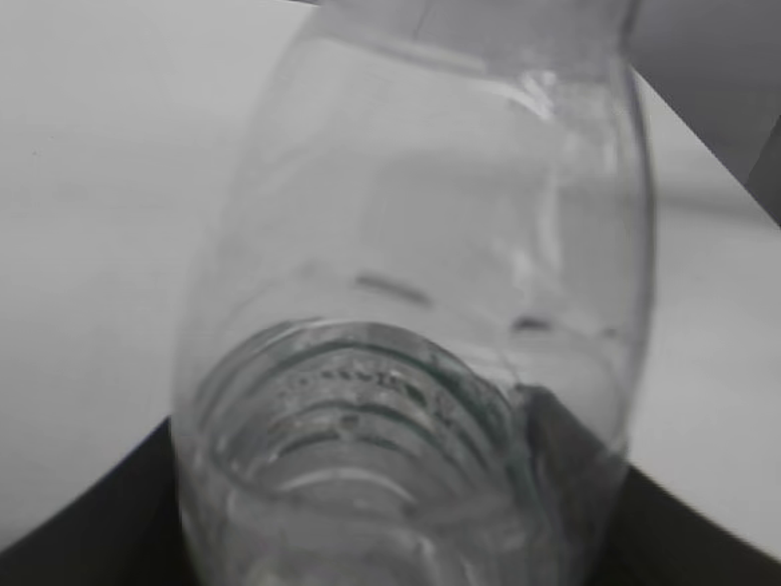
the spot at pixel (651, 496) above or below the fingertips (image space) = below
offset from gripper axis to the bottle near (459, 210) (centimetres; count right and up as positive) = [5, -3]
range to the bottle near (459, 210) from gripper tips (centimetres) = 22
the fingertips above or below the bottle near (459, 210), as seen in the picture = below
